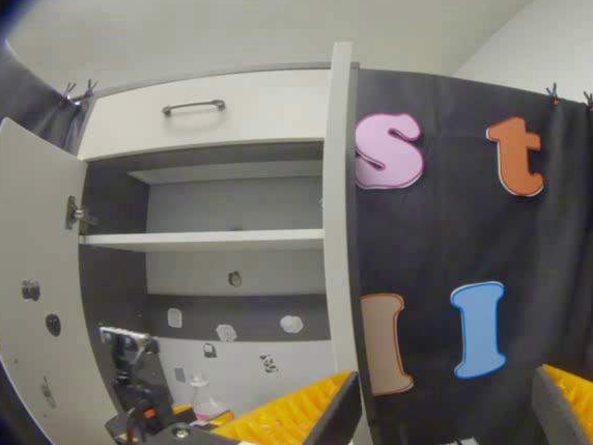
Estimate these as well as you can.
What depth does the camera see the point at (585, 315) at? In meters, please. 0.588 meters.
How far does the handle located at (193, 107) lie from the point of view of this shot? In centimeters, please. 50.7 centimeters.
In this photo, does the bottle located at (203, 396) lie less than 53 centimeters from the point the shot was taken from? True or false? False.
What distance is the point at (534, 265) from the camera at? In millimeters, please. 661 millimeters.
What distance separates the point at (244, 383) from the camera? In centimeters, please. 71.0 centimeters.
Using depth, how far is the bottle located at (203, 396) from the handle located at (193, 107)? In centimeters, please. 70.8 centimeters.
